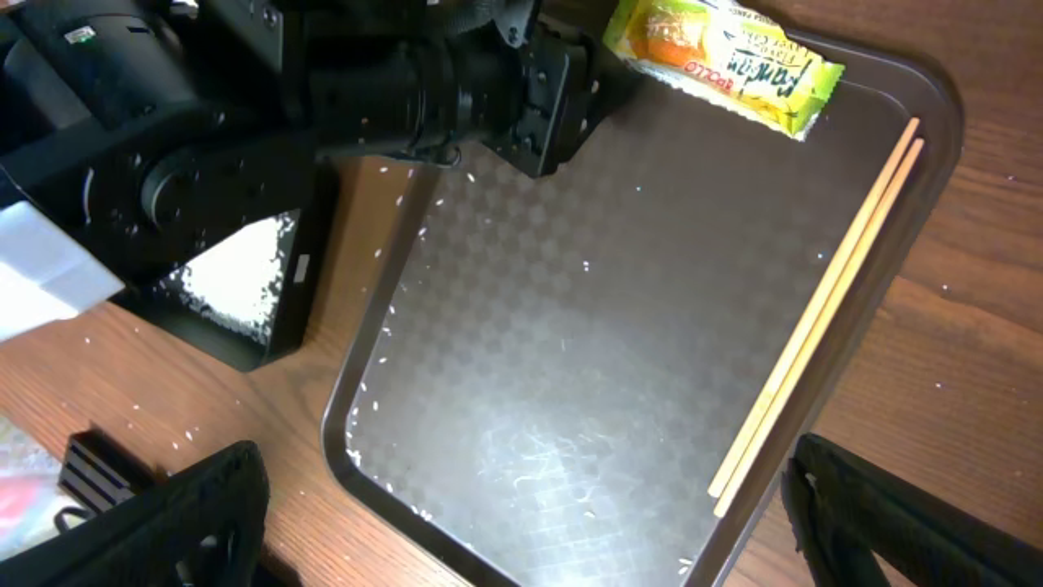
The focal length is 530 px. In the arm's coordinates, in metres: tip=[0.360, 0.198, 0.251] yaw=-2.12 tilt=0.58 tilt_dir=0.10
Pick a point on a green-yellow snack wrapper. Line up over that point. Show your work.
Green-yellow snack wrapper: at (711, 48)
Where the gripper would land: (668, 354)
Offset right in the image ≈ 0.028 m
Offset up in the image ≈ 0.182 m
Image right, in the arm's axes = (cos(yaw), sin(yaw)) = (cos(-2.12), sin(-2.12)) = (-0.522, -0.853)
Image up, in the arm's axes = (-sin(yaw), cos(yaw)) = (0.853, -0.522)
Move = offset right · image right + offset up · image up = 0.028 · (-0.522, -0.853) + 0.182 · (0.853, -0.522) = (0.141, -0.119) m
New position = tip + move = (0.360, 0.198) + (0.141, -0.119) = (0.501, 0.079) m
Distance to move = √(0.141² + (-0.119)²) = 0.185 m
Lined up before the move (within 0.02 m)? 0.185 ≥ 0.02, so no
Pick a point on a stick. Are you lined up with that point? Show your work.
Stick: at (856, 229)
Where the gripper would land: (668, 354)
Offset right in the image ≈ 0.104 m
Offset up in the image ≈ 0.074 m
Image right, in the arm's axes = (cos(yaw), sin(yaw)) = (cos(-2.12), sin(-2.12)) = (-0.522, -0.853)
Image up, in the arm's axes = (-sin(yaw), cos(yaw)) = (0.853, -0.522)
Move = offset right · image right + offset up · image up = 0.104 · (-0.522, -0.853) + 0.074 · (0.853, -0.522) = (0.009, -0.127) m
New position = tip + move = (0.360, 0.198) + (0.009, -0.127) = (0.369, 0.071) m
Distance to move = √(0.009² + (-0.127)²) = 0.127 m
Lined up (within 0.02 m)? 0.127 ≥ 0.02, so no
